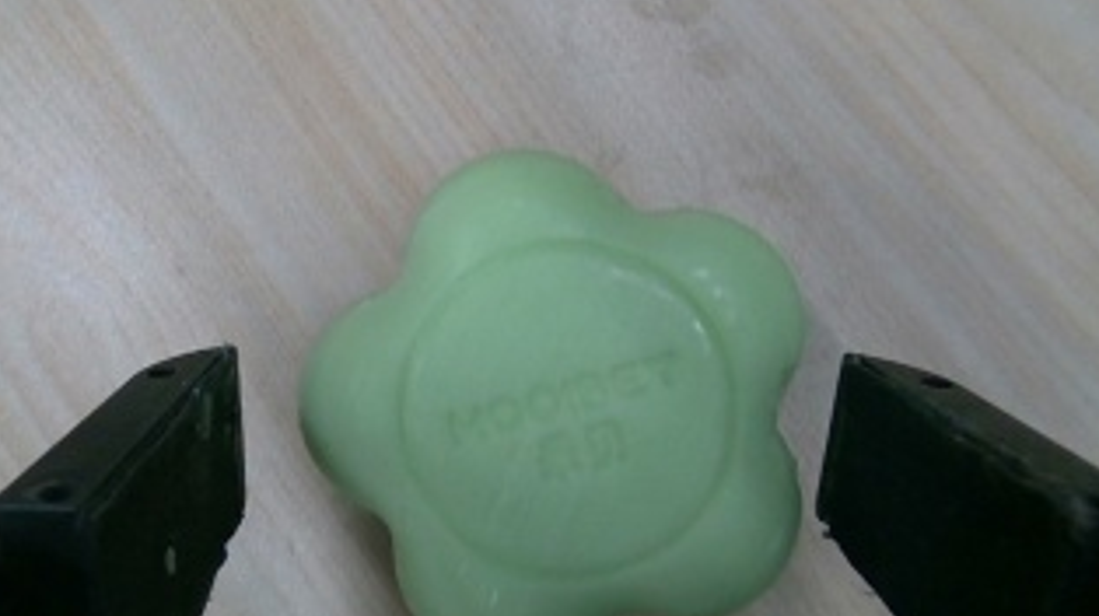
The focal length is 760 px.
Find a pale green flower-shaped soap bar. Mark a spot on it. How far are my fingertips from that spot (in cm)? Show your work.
Where the fingertips would meet: pixel (517, 376), depth ≈ 11.2 cm
Pale green flower-shaped soap bar: pixel (544, 390), depth ≈ 8.8 cm
Forward = object depth - fingertip depth = 8.8 - 11.2 = -2.4 cm
Right of the fingertips ≈ 0.1 cm
Down from the fingertips ≈ 0.0 cm
Total distance = √(forward² + right² + down²) = √((-2.4)² + 0.1² + 0.0²) = 2.4 cm
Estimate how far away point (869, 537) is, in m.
0.085
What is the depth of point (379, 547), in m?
0.123
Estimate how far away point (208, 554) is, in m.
0.082
